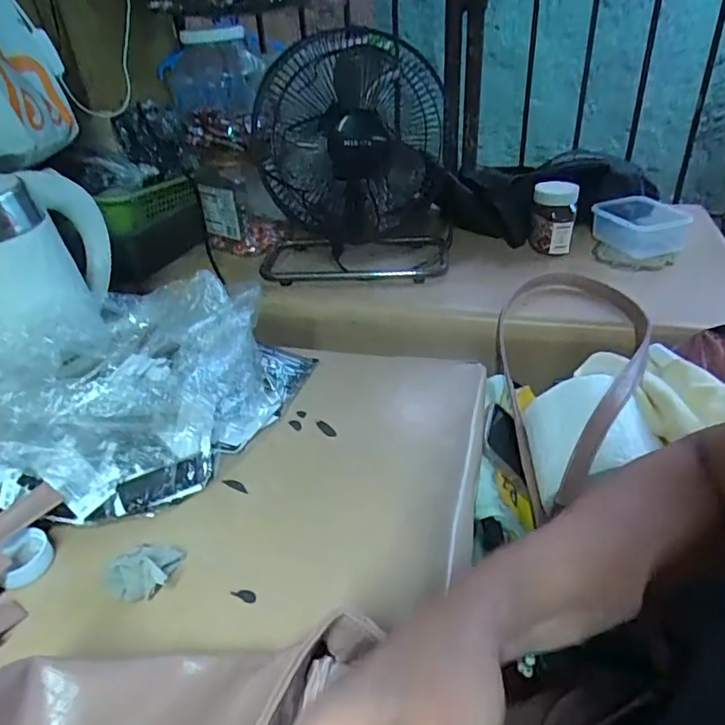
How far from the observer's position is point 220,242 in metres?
0.966

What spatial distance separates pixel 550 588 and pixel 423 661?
79mm

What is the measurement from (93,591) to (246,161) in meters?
0.682

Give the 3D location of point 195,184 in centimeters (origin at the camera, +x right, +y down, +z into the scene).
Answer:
(-28.5, -30.4, 94.3)

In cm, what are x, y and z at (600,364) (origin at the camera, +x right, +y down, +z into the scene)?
(27.9, 0.2, 64.7)

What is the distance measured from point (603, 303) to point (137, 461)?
1.929 ft

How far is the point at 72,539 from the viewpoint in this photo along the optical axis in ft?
1.396

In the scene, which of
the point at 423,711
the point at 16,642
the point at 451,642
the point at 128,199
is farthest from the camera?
the point at 128,199

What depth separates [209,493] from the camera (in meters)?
0.460

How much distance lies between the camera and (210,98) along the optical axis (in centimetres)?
87.0

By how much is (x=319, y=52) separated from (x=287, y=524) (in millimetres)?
608

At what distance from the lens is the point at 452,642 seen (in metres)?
0.231

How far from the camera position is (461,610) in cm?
24.8

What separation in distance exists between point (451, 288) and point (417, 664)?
63.0 centimetres

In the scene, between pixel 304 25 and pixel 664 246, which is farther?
pixel 304 25

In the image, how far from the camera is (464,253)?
0.868 meters

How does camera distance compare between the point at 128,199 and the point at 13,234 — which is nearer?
the point at 13,234

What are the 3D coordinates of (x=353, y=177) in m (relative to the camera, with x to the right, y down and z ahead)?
(-0.013, -0.262, 0.783)

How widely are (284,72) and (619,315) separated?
1.833 feet

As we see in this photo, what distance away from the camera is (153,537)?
425 millimetres

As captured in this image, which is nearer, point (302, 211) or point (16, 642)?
point (16, 642)

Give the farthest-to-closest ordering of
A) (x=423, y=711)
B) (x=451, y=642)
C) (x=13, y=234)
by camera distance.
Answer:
(x=13, y=234) > (x=451, y=642) > (x=423, y=711)

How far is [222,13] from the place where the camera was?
1073 millimetres
